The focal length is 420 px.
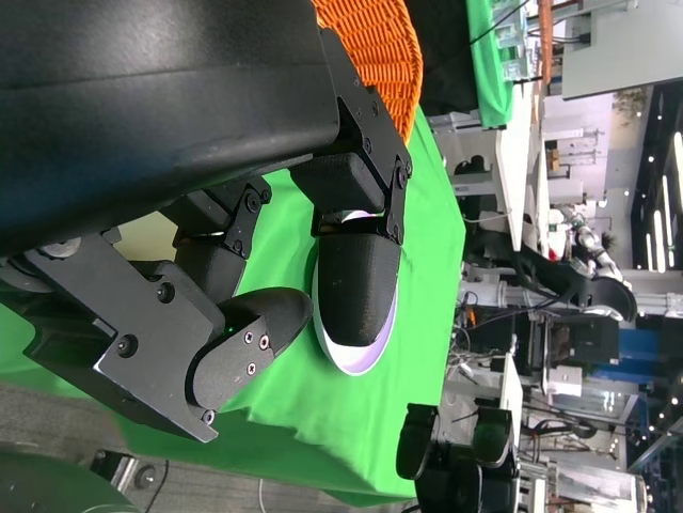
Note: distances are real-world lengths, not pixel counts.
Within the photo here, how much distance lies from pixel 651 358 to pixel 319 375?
5.181m

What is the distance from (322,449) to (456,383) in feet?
5.748

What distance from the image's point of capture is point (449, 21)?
864 mm

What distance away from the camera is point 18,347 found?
8.72 inches

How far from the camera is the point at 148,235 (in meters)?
0.286

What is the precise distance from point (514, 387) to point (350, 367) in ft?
6.069

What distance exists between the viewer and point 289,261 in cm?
42.3

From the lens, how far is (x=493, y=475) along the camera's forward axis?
1.280 ft

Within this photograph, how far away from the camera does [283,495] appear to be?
160.2cm

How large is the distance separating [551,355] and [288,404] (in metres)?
3.998

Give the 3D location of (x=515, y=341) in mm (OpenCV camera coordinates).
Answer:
(1549, 781, 3851)

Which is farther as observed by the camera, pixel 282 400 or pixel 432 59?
pixel 432 59

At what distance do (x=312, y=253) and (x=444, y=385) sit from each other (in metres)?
1.858

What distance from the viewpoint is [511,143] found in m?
1.386

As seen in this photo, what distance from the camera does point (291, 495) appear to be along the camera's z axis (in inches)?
64.98

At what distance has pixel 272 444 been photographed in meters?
0.504

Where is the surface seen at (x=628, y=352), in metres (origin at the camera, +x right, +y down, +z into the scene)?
(3.067, 1.042, 4.523)

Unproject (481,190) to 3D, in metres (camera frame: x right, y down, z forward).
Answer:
(0.476, -0.238, 1.491)

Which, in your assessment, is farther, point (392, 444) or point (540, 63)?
point (540, 63)

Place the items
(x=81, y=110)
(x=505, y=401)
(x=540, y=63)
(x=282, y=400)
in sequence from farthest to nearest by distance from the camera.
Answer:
(x=505, y=401)
(x=540, y=63)
(x=282, y=400)
(x=81, y=110)

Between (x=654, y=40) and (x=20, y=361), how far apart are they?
5.275 ft

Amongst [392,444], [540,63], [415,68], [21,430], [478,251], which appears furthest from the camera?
[478,251]

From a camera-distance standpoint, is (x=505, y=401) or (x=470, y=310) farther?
(x=470, y=310)
